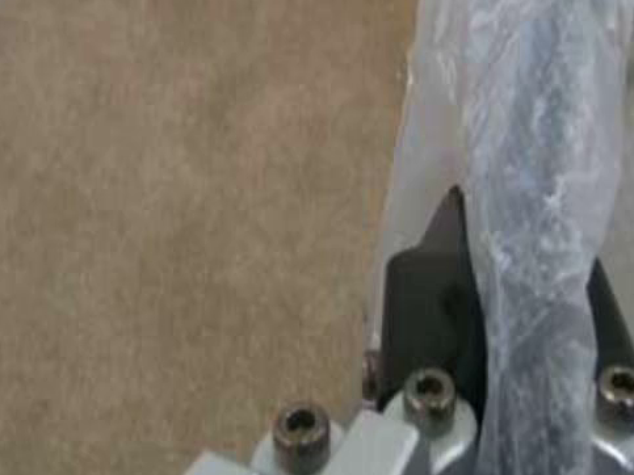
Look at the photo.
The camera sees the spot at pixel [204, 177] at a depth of 0.708 m.
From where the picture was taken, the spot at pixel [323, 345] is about 0.610 m away.
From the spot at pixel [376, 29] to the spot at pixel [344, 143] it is 0.213 m.
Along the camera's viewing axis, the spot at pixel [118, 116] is 0.741 m out.
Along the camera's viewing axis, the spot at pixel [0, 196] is 0.658 m out.
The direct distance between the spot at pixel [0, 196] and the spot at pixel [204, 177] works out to 0.185 m.
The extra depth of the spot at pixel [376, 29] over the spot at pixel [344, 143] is 0.151 m.
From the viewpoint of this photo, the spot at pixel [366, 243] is 0.684 m away.
